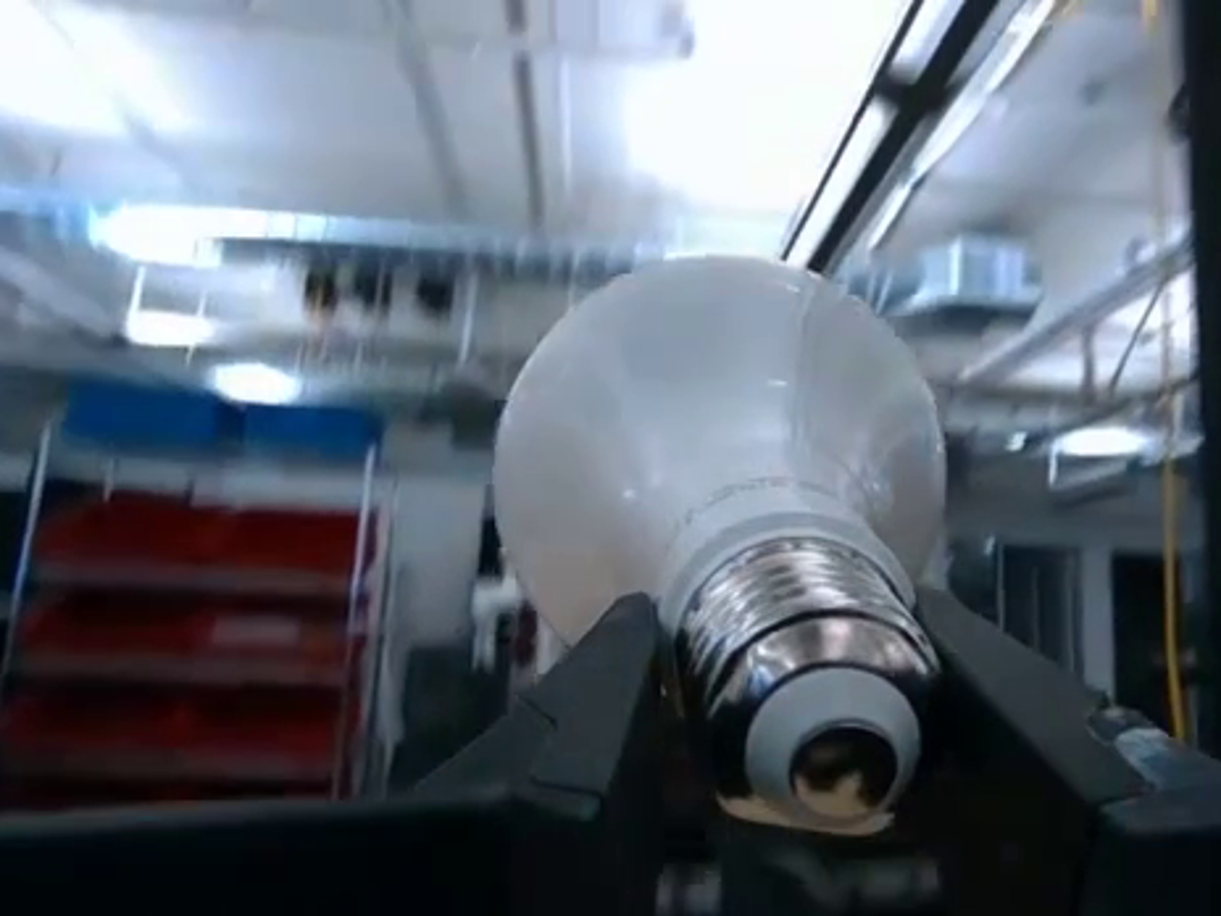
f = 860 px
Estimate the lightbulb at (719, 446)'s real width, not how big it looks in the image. 0.071 metres
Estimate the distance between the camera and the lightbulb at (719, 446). 0.119 metres
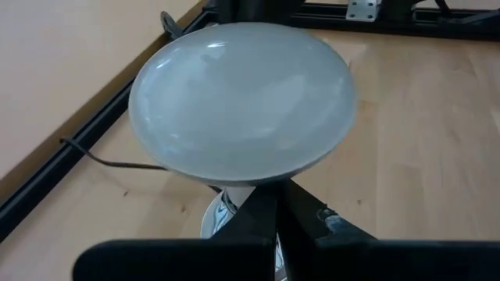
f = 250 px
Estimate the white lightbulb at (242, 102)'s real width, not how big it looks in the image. 0.091 metres
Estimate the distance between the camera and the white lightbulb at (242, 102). 0.100 metres
